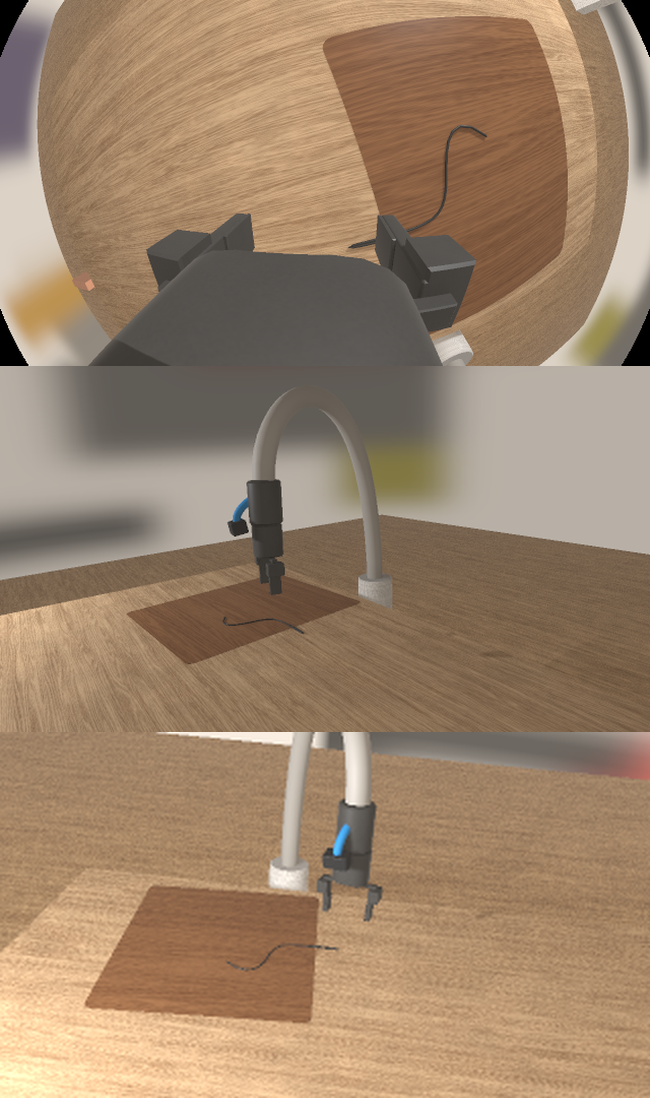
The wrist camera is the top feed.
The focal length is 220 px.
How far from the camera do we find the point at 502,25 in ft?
0.57

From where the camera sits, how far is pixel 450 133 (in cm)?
20.8

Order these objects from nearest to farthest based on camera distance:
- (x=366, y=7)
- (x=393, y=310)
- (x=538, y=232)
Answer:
(x=393, y=310), (x=366, y=7), (x=538, y=232)

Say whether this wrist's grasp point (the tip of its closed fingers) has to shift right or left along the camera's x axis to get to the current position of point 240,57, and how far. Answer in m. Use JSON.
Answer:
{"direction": "left", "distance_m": 0.090}

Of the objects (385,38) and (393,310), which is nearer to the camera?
(393,310)

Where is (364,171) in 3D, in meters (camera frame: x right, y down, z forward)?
(0.040, -0.012, 0.222)

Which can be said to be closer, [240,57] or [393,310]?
[393,310]

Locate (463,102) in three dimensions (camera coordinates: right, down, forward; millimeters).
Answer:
(160, -93, 202)

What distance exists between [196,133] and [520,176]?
0.42 metres

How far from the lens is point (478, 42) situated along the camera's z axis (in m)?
0.18

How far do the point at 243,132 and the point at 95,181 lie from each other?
13.81 inches

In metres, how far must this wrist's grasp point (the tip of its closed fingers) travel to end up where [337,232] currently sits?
0.13

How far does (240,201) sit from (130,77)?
0.27 m

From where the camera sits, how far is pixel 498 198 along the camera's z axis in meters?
0.22

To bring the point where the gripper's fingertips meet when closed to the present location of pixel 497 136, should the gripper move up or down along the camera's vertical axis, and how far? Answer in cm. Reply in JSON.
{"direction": "up", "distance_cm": 8.5}

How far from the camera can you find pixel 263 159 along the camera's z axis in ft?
0.73

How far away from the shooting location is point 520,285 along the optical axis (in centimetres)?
24.4

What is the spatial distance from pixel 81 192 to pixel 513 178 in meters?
0.78

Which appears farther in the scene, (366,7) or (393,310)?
(366,7)

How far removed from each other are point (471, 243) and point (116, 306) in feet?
2.53

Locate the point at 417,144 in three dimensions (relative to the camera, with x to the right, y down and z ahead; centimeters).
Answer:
(9.9, -4.2, 21.4)

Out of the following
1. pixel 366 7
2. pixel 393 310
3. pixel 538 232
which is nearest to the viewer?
pixel 393 310

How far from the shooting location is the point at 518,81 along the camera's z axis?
0.622 ft

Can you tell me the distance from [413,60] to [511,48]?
17.5cm

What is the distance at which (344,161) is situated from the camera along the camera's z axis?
0.22 metres

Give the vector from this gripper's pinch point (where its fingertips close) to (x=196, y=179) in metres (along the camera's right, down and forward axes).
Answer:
(-0.149, -0.030, 0.120)

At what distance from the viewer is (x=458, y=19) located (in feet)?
0.59
